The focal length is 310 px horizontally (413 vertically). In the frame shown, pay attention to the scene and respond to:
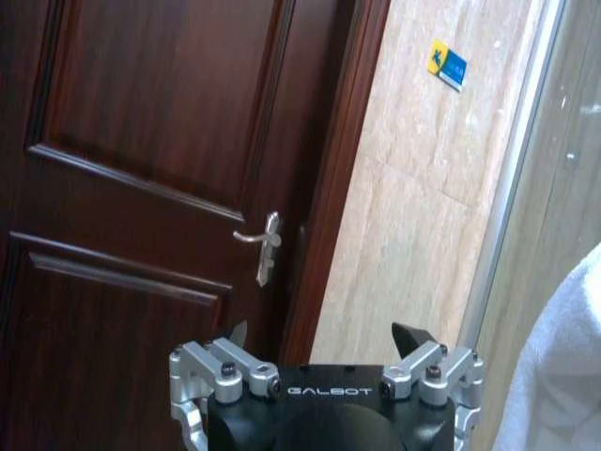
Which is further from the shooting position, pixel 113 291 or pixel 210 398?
pixel 113 291

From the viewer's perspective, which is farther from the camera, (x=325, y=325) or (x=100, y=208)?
(x=325, y=325)

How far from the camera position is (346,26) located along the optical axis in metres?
0.715

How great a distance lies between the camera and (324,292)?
27.43 inches

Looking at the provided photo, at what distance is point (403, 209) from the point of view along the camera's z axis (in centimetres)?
77.7

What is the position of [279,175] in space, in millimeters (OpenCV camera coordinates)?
(-60, -98, 752)

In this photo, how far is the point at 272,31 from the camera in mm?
709

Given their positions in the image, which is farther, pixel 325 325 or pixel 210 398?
pixel 325 325

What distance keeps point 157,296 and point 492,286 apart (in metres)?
0.875

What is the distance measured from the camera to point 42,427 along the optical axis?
63.4cm

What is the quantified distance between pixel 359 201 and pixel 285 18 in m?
0.365

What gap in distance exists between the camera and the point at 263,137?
730 mm

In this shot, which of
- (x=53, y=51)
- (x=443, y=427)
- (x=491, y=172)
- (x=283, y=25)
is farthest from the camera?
(x=491, y=172)

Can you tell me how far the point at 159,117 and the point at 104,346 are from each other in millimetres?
385

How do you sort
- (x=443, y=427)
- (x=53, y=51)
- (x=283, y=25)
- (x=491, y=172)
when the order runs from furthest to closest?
(x=491, y=172) → (x=283, y=25) → (x=53, y=51) → (x=443, y=427)

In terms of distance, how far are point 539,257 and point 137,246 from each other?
1110 millimetres

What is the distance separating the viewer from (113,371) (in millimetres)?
667

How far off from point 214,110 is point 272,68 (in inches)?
6.15

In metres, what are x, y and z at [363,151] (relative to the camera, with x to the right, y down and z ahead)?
(0.142, -0.135, 0.721)

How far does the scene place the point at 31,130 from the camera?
57.3 centimetres

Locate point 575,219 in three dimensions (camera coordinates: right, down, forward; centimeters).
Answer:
(85.6, -2.1, 95.9)

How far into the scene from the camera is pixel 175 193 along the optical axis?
0.670 m

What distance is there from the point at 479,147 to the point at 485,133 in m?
0.035
